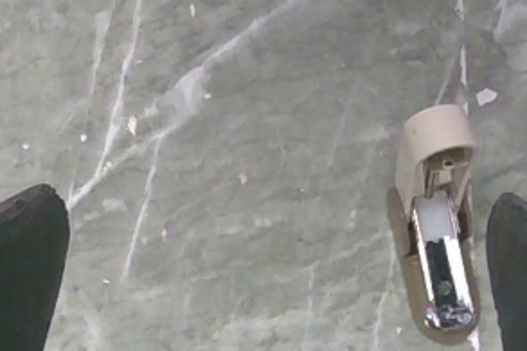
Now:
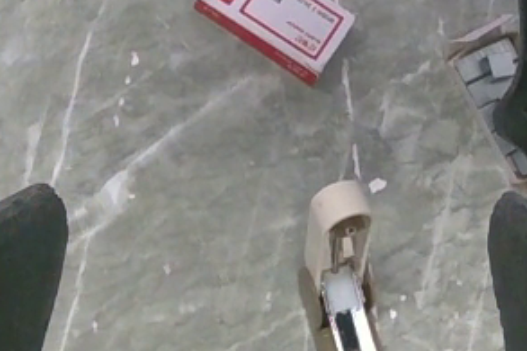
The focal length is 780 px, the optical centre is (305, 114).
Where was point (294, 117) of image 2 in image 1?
[394, 13]
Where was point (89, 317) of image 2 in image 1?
[158, 224]
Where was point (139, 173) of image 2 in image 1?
[216, 71]
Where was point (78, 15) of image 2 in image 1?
out of view
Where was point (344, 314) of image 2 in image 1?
[435, 242]
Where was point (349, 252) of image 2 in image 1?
[446, 180]
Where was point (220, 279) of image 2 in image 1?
[300, 193]
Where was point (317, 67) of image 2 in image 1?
out of view
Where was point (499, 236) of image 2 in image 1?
on the gripper
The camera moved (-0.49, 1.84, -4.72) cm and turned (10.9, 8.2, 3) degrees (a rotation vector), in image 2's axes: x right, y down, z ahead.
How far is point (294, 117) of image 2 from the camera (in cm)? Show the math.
Match in image 1: (394, 13)
Lens distortion: small
With the camera's turn undone = (394, 13) rotated by (-10.9, -8.2, -3) degrees = (280, 161)
Parallax in y = 161 - 117 = 44 px
Pixels from centre = 161 - 114 = 47 px
Depth = (focal length × move down - pixels from centre × move ahead) / parallax = (780 × 1.84 - 47 × (-4.72)) / 44 = (1435.2 - (-221.84)) / 44 = 1657.04 / 44 = 37.7 cm
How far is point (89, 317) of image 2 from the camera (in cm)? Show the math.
Match in image 1: (158, 224)
Lens distortion: small
With the camera's turn undone = (158, 224) rotated by (-10.9, -8.2, -3) degrees = (38, 401)
Parallax in y = 401 - 317 = 84 px
Pixels from centre = 401 - 114 = 287 px
Depth = (focal length × move down - pixels from centre × move ahead) / parallax = (780 × 1.84 - 287 × (-4.72)) / 84 = (1435.2 - (-1354.64)) / 84 = 2789.84 / 84 = 33.2 cm
